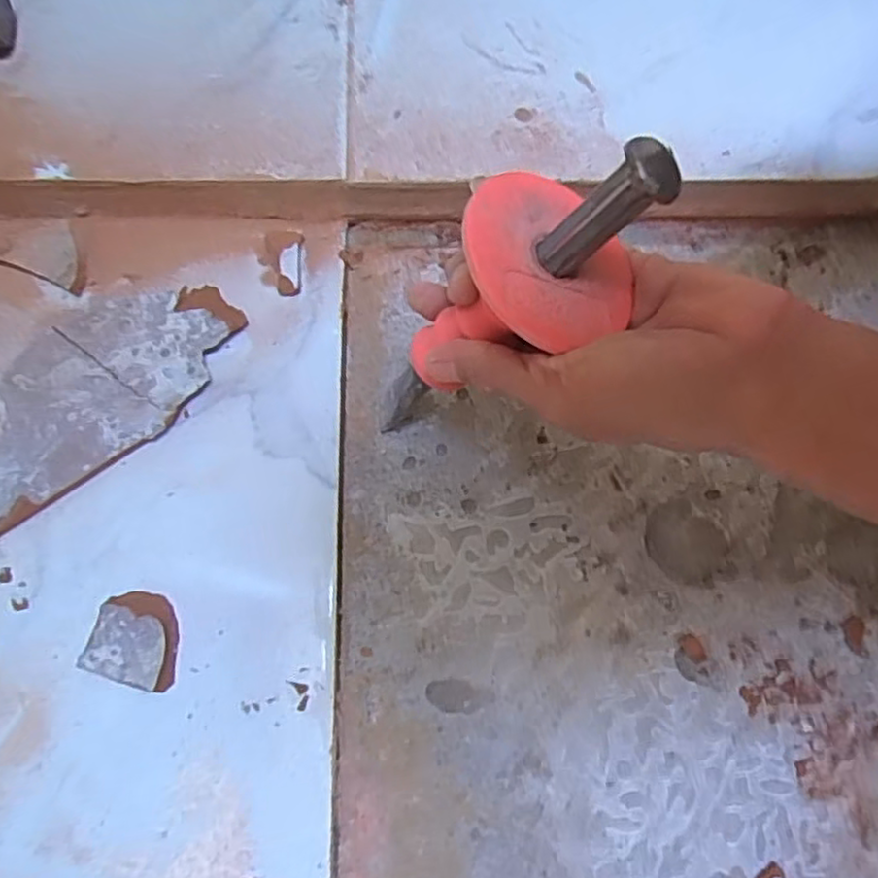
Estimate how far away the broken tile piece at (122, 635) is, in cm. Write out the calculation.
Endpoints: (77, 660), (177, 660)
Actual size ≈ 5.0 cm
Size in the image = 177 − 77 = 100 px
Focal length ≈ 690 px
Distance from the camera = focal length × actual size ÷ size in the image = 690 × 5.0 ÷ 100 = 34.5 cm
